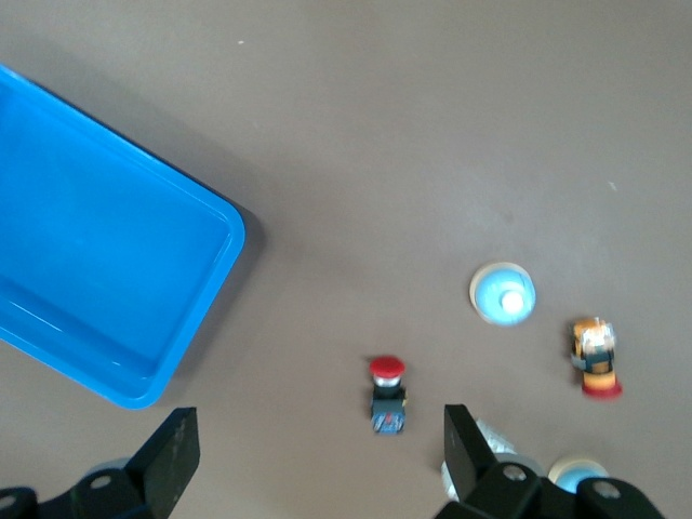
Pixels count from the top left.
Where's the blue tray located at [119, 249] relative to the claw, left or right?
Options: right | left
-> left
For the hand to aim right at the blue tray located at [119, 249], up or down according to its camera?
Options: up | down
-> up
